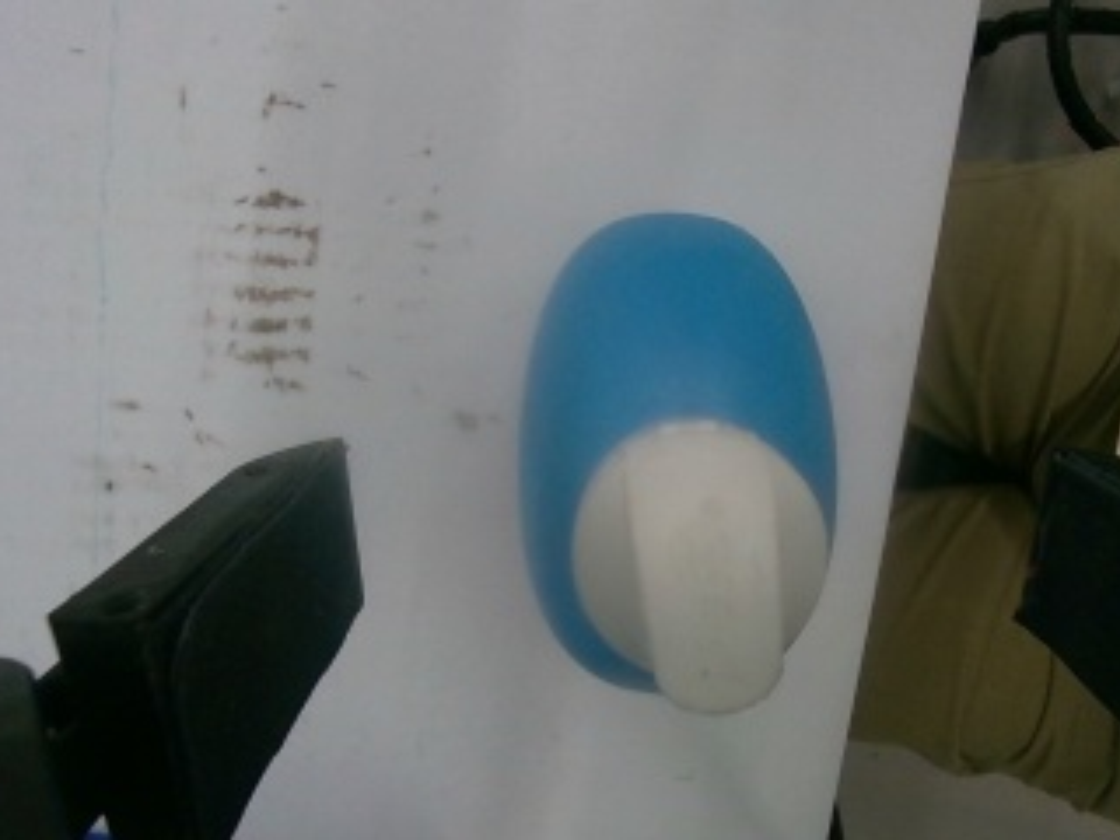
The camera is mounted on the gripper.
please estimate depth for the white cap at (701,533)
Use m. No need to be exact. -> Its depth is about 0.09 m.
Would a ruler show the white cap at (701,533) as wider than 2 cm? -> Yes
